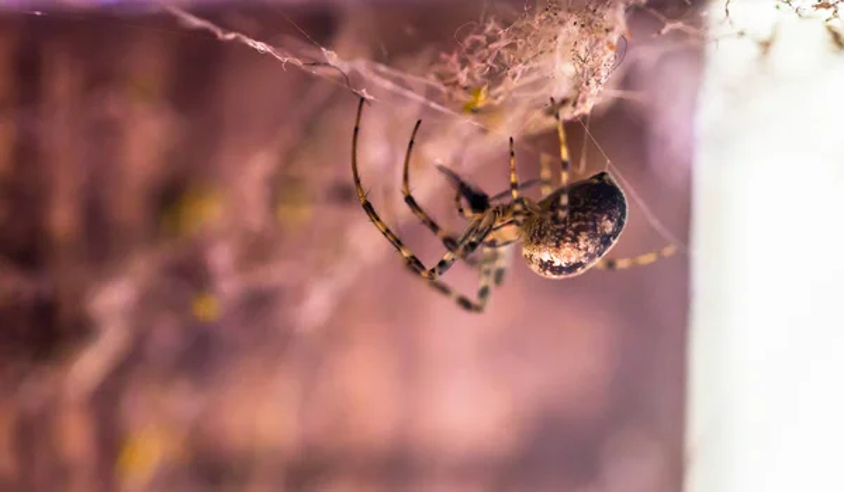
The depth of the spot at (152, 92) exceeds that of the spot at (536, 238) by 2.1 cm.
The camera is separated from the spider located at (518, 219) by 4.8 cm.
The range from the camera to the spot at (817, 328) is 6.4 cm.
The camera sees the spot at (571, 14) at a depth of 4.0 cm.
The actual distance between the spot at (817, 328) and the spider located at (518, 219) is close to 3.1 cm.
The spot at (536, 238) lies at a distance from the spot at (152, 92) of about 3.7 cm.
